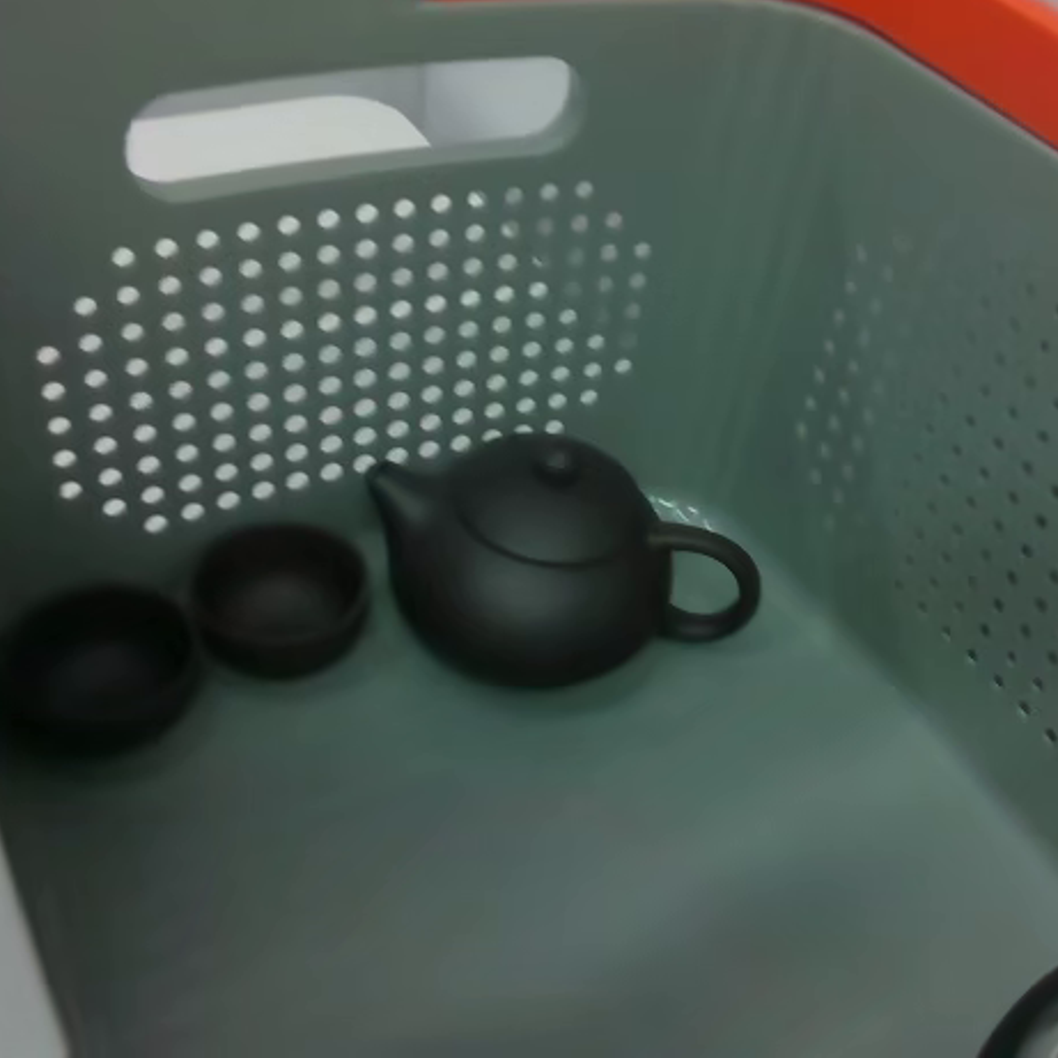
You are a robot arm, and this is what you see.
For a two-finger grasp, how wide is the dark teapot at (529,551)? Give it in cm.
8 cm
